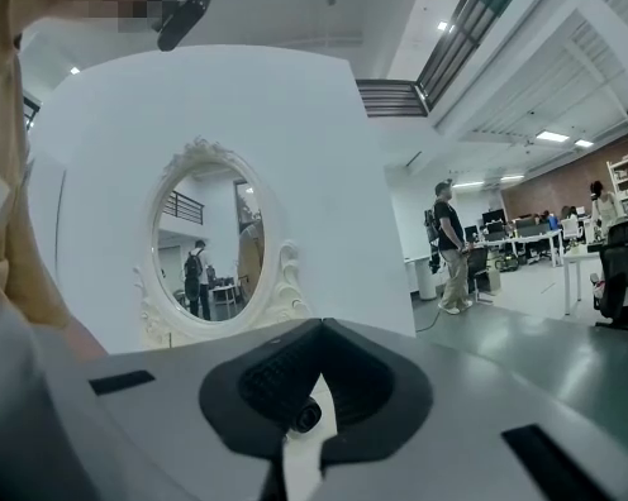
As the crow flies, the surface at column 294, row 267 to the surface at column 253, row 282 is 6 in.
Measured from the camera, the surface at column 475, row 191 is 152 in away.
Looking through the camera, the surface at column 220, row 94 is about 25 in away.
The depth at the surface at column 319, row 196 is 25 in.
The range from the camera to the surface at column 294, row 267 is 24 in.
The estimated depth of the surface at column 253, row 282 from the camera is 26 in.
